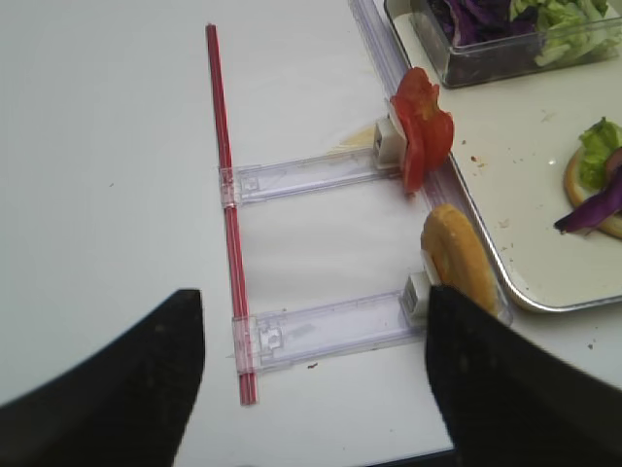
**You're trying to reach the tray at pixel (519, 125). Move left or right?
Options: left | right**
right

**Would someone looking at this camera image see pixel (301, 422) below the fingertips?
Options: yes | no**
yes

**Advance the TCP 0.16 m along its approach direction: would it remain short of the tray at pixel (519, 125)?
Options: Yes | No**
Yes

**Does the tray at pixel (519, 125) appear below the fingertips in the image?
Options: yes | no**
no

